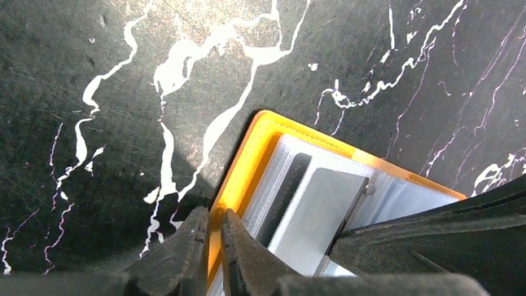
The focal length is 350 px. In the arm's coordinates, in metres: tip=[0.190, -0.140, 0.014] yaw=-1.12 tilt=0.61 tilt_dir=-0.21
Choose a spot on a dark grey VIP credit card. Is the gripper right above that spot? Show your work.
Dark grey VIP credit card: at (302, 159)
Going straight down, the gripper lands at: (210, 212)
Error right in the picture: about 0.040 m
Error up in the picture: about 0.021 m
Picture right, in the arm's axes = (cos(yaw), sin(yaw)) = (cos(-1.12), sin(-1.12)) = (0.436, -0.900)
Picture up, in the arm's axes = (-sin(yaw), cos(yaw)) = (0.900, 0.436)
Move = error right * picture right + error up * picture up = 0.040 * (0.436, -0.900) + 0.021 * (0.900, 0.436) = (0.036, -0.027) m
Goal = tip + move = (0.190, -0.140) + (0.036, -0.027) = (0.226, -0.167) m
Distance to move = sqrt(0.036^2 + (-0.027)^2) = 0.045 m
Lined up (within 0.02 m)? 0.045 >= 0.02, so no
